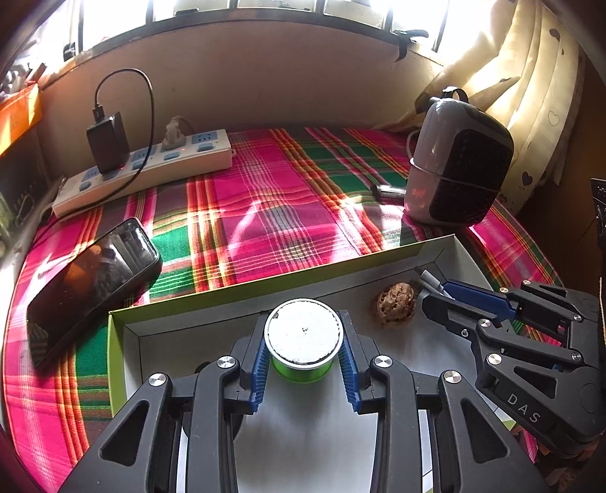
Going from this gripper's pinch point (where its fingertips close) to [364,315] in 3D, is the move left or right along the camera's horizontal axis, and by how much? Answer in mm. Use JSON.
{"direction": "right", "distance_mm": 41}

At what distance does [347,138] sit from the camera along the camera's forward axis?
0.350 metres

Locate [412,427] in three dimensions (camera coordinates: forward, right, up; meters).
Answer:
(0.046, 0.030, -0.046)

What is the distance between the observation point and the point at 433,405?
0.199 ft

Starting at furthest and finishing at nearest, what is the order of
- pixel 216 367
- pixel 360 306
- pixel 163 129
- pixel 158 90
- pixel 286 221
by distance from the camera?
pixel 163 129
pixel 158 90
pixel 286 221
pixel 360 306
pixel 216 367

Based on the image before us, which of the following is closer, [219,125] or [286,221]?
[286,221]

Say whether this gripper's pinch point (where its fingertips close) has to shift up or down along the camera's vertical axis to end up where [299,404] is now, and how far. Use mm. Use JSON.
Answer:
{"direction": "down", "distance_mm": 46}

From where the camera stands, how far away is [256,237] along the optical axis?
182 mm

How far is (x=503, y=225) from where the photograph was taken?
0.263 meters

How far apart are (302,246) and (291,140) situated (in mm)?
212

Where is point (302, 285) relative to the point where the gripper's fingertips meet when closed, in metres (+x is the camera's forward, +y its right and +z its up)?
(0.004, 0.000, 0.019)

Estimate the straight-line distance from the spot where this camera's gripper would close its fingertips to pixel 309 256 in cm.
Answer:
6.1

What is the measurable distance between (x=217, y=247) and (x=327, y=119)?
349mm

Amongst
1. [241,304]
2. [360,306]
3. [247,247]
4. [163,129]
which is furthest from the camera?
[163,129]

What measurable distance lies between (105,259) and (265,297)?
14.2cm

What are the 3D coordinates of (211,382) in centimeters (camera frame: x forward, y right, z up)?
(6.6, -3.1, -4.2)

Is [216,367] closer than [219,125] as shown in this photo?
Yes

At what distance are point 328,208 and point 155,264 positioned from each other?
15.9 centimetres

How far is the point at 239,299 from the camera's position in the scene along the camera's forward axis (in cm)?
12.4

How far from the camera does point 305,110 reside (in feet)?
1.185

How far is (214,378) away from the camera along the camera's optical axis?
0.223ft

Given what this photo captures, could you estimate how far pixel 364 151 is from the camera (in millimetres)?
325

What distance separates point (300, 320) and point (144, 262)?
12.8cm

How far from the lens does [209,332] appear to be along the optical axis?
5.12 inches

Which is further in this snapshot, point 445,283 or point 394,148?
point 394,148

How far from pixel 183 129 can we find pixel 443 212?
335 mm

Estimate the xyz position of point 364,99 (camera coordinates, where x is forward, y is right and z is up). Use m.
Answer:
(0.366, 0.119, 0.305)
